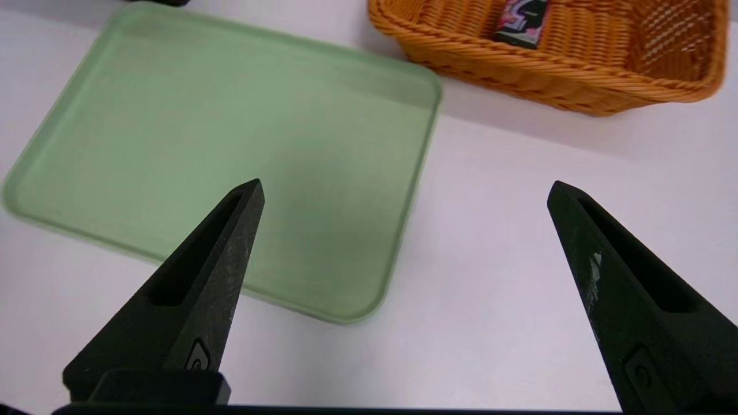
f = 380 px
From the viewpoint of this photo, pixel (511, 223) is 34.7 centimeters away.
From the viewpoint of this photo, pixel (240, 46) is 41.4 centimeters away.
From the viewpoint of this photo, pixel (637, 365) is 7.5 centimeters away.
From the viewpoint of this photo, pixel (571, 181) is 35.9 centimeters away.
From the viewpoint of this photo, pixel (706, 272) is 32.9 centimeters away.
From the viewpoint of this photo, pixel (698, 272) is 32.9 centimeters away.
